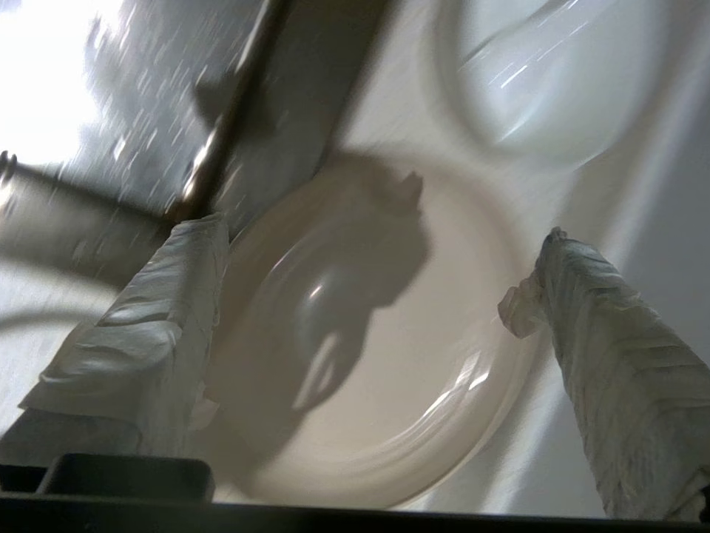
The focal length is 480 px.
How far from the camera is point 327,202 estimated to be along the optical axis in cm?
23.7

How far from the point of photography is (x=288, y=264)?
23.0 cm

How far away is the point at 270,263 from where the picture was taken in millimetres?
227

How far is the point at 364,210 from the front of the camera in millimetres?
242

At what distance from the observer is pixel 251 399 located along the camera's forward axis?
0.237 metres

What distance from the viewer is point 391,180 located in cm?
24.6

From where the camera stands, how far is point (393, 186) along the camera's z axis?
0.806 feet

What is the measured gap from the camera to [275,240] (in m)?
0.231
